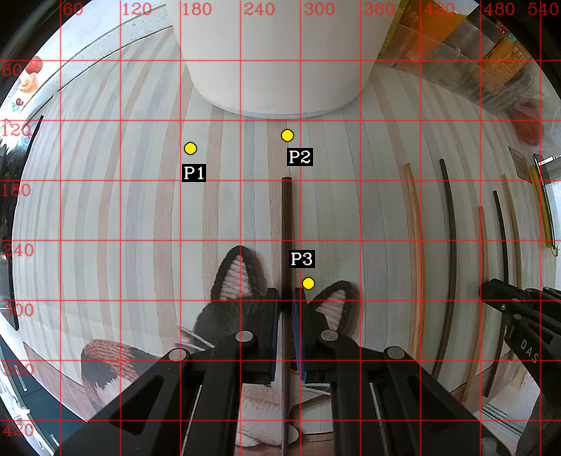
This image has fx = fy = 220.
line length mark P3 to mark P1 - 5.3 inches
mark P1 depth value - 5.8 inches
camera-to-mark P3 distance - 5.7 inches
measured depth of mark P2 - 6.0 inches
